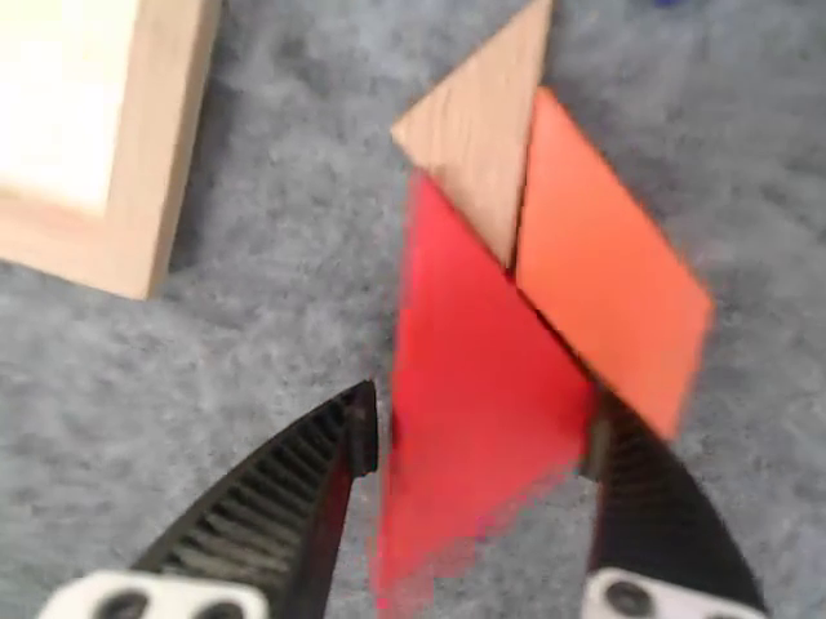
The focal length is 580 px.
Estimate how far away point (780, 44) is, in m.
0.10
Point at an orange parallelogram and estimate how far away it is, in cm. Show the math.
Position in the image: (607, 271)
Edge pixels: (541, 312), (654, 224)
Size in pixels = sqrt((654 - 541)^2 + (312 - 224)^2) = 143 px
Physical size: about 2.6 cm
Depth = focal length * physical size / size in pixels = 580 * 2.6 / 143 = 10.5 cm
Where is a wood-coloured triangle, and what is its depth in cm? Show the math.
Position in the image: (484, 143)
Edge pixels: (404, 113), (528, 133)
Size in pixels = sqrt((528 - 404)^2 + (133 - 113)^2) = 126 px
Physical size: about 2.1 cm
Depth = focal length * physical size / size in pixels = 580 * 2.1 / 126 = 9.7 cm
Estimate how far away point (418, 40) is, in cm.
10.1
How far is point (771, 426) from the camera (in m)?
0.13
